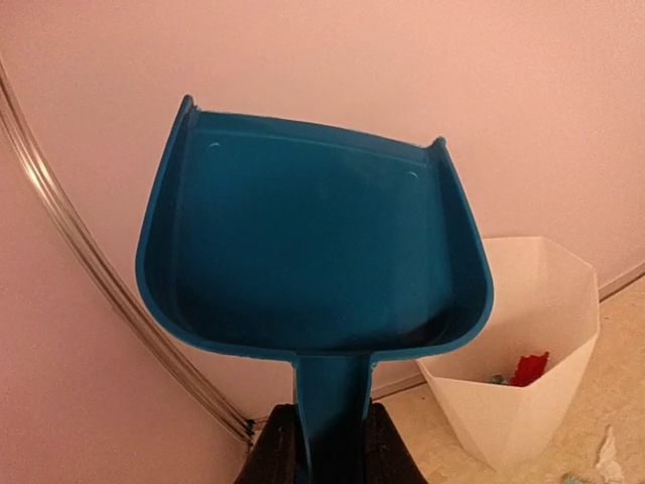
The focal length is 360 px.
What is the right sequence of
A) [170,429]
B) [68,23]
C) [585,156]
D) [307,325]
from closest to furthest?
[307,325] → [68,23] → [585,156] → [170,429]

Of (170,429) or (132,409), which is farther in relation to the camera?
(170,429)

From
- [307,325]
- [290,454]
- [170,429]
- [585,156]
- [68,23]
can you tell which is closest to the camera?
[290,454]

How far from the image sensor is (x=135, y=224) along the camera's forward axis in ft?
1.573

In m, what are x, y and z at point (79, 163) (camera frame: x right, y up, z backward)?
(-0.358, 0.115, -0.429)

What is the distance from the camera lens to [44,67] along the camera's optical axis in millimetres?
357

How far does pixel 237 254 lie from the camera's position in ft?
0.403

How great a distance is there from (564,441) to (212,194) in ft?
1.870

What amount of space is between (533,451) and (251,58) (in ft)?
2.010

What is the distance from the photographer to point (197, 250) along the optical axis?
0.396 ft

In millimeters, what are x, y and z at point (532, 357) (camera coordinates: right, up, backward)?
(302, -166, -435)

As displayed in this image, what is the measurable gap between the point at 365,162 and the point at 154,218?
9.1 centimetres

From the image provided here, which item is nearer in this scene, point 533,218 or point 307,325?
point 307,325

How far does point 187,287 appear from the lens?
114mm

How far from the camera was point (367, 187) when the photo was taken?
0.147 meters

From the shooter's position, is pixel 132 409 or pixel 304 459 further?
pixel 132 409

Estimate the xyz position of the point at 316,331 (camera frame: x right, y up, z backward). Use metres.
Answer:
(-0.002, -0.029, -0.116)

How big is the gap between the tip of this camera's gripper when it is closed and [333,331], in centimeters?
3.1

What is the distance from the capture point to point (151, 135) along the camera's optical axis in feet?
1.379

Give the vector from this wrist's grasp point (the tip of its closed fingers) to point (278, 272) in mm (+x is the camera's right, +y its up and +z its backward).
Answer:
(-17, 40, -28)

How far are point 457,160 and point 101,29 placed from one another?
0.514m

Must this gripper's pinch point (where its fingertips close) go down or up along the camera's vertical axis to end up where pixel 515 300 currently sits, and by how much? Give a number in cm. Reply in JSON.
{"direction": "down", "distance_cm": 2.7}

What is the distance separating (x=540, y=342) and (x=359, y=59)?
1.467 feet

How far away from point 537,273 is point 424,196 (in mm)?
332

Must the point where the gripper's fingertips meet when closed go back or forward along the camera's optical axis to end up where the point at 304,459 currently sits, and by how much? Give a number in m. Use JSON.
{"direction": "back", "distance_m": 0.017}

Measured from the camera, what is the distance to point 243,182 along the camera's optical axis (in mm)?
137

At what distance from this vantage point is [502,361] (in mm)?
480
